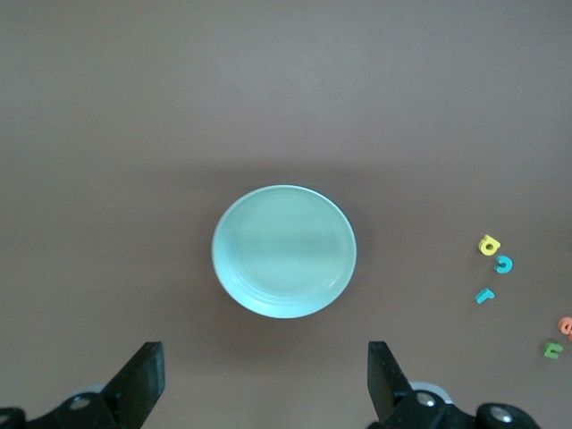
What is the forward (approach-axis) distance from the jaw tips to the green plate at (284, 251), in cm?

The green plate at (284, 251): 33.5 cm.

What's the left-right separation from the fingertips to the green plate at (284, 251), in cm?

It's 0.4 cm right.

